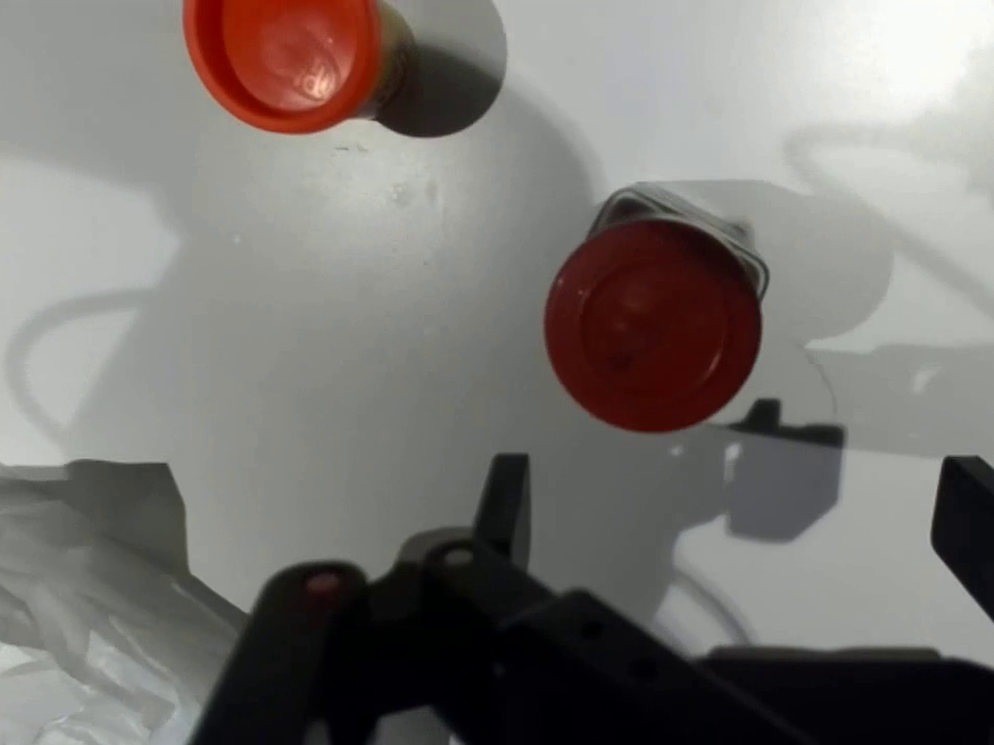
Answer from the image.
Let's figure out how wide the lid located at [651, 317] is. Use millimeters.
43 mm
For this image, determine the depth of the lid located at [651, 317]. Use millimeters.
149 mm
